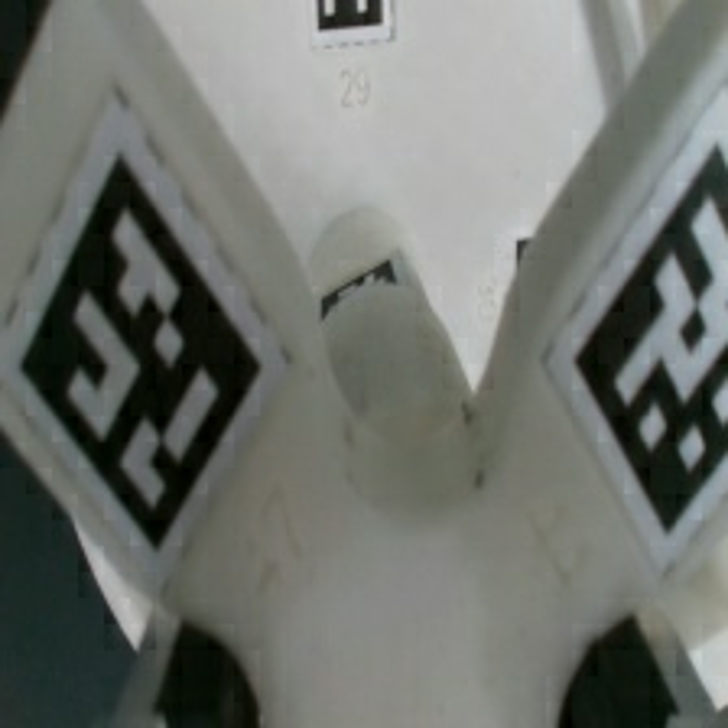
### Tell me the distance from the viewpoint to pixel [112, 342].
1) 382 mm 2) 106 mm 3) 56 mm 4) 201 mm
3

### What's the depth of pixel [92, 352] in this frame?
1) 112 mm 2) 28 mm 3) 56 mm
3

### Depth to pixel [368, 583], please.
1) 133 mm 2) 558 mm 3) 65 mm 4) 272 mm
3

### Work out how far pixel [115, 648] is from the camera's viewpoint.
1) 708 mm 2) 371 mm 3) 195 mm
3

### If I'm looking through this camera, how far away is pixel [674, 576]?
1) 143 mm 2) 66 mm
2

### Say how far pixel [368, 583] is from pixel [92, 352].
1) 57 mm 2) 35 mm
2

### Pixel [112, 342] to pixel [115, 648], how far?
1) 82 mm 2) 340 mm 3) 692 mm 4) 167 mm
4

### Give the depth of pixel [258, 593] relative to the camera.
1) 28 mm 2) 64 mm 3) 43 mm 4) 19 mm
2

